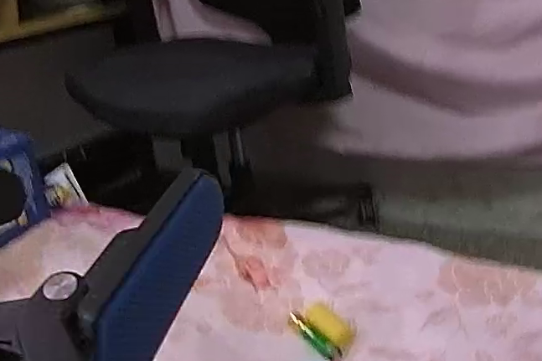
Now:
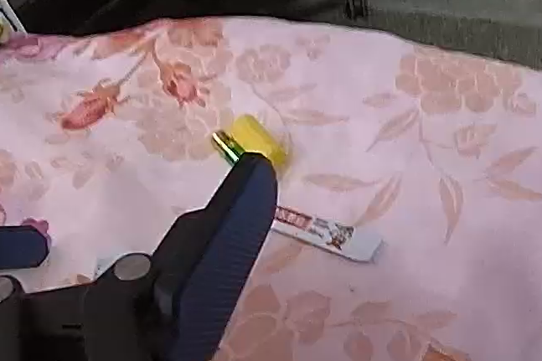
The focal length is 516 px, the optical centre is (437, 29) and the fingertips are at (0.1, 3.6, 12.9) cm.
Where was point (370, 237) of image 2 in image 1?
out of view
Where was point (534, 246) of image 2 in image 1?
out of view
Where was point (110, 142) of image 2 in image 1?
[197, 312]
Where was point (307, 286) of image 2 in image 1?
out of view
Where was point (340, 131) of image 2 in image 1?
[395, 317]
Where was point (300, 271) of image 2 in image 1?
out of view
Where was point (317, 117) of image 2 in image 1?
[375, 307]
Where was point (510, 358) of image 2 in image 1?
out of view
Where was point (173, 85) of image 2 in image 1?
[248, 273]
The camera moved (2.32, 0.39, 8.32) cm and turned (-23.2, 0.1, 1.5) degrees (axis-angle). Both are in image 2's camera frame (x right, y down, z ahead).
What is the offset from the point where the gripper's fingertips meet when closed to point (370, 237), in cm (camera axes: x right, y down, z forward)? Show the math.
Same point in image 1: out of view, so can't triangulate
Depth by eye ≈ 19.3 cm
Right of the camera ≈ -2.7 cm
Down from the camera ≈ 8.3 cm
From the fingertips = (right, down, depth) - fingertips = (-2.7, 8.3, 19.3) - (0.1, 3.6, 12.9) = (-2.8, 4.7, 6.4) cm
Between the fingers? no
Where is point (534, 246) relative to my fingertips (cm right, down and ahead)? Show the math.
Same point in image 1: out of view, so can't triangulate
Depth by eye ≈ 17.9 cm
Right of the camera ≈ 3.7 cm
Down from the camera ≈ 8.1 cm
From the fingertips = (right, down, depth) - fingertips = (3.7, 8.1, 17.9) - (0.1, 3.6, 12.9) = (3.6, 4.5, 5.0) cm
Between the fingers? no
